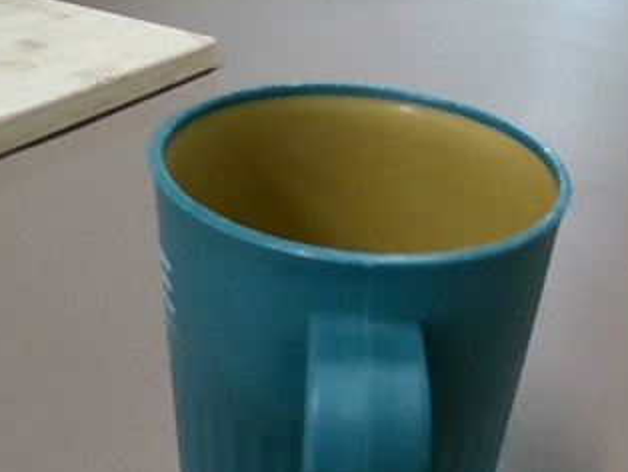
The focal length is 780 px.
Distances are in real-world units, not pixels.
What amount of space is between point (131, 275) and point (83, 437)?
80 millimetres

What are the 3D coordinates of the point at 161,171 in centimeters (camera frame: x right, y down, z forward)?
(-2.6, -1.1, 14.2)

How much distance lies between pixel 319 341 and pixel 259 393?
0.079 feet

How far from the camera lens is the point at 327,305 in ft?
0.404

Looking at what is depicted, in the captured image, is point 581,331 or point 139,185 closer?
point 581,331

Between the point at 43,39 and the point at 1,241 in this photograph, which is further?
the point at 43,39

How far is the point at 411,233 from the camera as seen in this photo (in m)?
0.189

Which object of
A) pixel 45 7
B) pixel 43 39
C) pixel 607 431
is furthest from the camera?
pixel 45 7

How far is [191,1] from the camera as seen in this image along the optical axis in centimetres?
63.0

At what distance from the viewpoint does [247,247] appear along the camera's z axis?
124mm

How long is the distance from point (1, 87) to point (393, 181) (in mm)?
265

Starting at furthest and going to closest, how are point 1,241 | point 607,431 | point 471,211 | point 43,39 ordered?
point 43,39
point 1,241
point 607,431
point 471,211

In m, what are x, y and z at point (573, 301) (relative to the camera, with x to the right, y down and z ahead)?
(0.098, 0.025, 0.282)

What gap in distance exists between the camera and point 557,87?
51.7 centimetres

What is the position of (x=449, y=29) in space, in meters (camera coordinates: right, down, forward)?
(0.110, -0.168, 0.627)

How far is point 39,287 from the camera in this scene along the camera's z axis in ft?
0.899

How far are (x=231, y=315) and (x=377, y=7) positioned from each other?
583mm

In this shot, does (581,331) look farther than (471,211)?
Yes

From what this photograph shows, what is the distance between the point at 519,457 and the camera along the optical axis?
210 millimetres

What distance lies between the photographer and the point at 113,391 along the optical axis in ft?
0.756

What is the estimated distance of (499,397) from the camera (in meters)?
0.148

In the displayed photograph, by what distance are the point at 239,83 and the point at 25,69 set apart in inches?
4.46

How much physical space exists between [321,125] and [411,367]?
0.275ft
